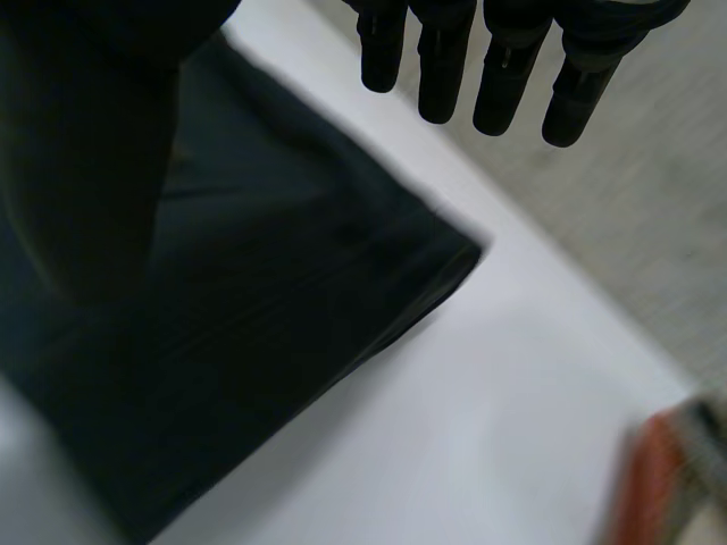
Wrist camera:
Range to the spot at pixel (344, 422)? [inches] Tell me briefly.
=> Estimated at 8.1 inches.
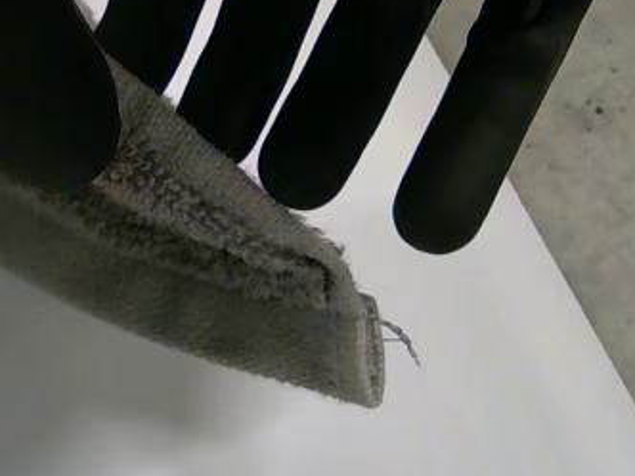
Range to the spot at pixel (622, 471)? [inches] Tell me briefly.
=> Estimated at 17.4 inches.
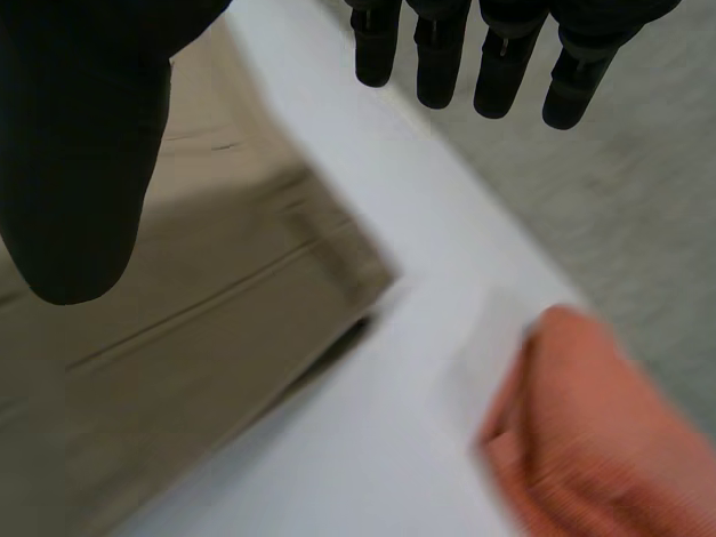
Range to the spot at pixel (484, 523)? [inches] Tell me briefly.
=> Estimated at 8.8 inches.
